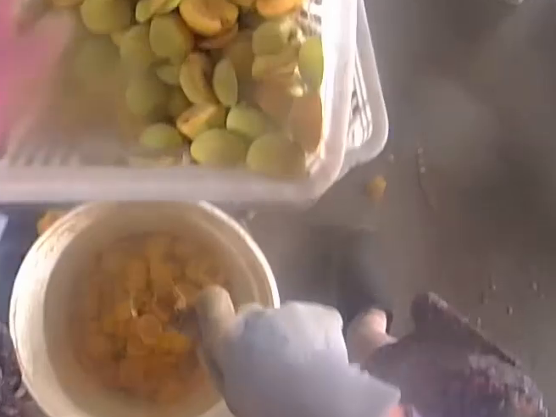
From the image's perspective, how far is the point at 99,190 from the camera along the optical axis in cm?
40.1

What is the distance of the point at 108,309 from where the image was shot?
0.659 metres

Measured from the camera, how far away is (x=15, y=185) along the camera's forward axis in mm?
390

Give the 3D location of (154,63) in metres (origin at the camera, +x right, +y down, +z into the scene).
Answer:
(-0.110, -0.134, 0.459)

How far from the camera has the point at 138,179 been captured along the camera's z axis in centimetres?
41.7

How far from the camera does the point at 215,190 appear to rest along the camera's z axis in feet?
1.411

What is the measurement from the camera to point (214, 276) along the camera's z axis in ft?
2.133

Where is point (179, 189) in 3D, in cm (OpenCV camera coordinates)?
(-8.1, -1.6, 42.2)

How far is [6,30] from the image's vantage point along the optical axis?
11.89 inches

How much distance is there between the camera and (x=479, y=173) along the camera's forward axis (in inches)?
34.54

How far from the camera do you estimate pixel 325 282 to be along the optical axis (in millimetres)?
745
